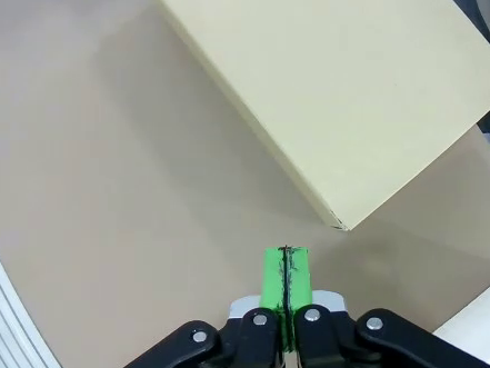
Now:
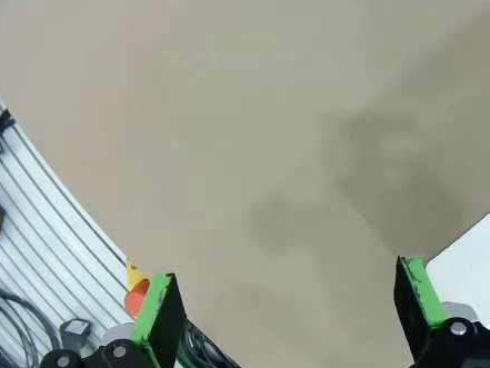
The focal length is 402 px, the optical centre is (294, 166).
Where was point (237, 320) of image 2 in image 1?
out of view
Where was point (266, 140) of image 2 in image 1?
[177, 305]
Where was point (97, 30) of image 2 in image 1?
[62, 192]
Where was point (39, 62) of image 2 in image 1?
[16, 203]
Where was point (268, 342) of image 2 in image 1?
out of view
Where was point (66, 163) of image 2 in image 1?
[26, 287]
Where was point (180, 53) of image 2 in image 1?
[121, 227]
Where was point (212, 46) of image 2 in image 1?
[145, 226]
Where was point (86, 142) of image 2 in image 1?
[44, 276]
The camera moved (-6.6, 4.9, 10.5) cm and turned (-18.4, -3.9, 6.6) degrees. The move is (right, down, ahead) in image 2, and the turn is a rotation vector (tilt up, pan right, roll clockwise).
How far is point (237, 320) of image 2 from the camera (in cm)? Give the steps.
In image 1: out of view, so can't triangulate
Estimated depth ~ 39.0 cm
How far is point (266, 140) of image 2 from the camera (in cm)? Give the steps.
In image 1: (177, 305)
Lens distortion: too large to triangulate
Estimated depth ~ 35.2 cm
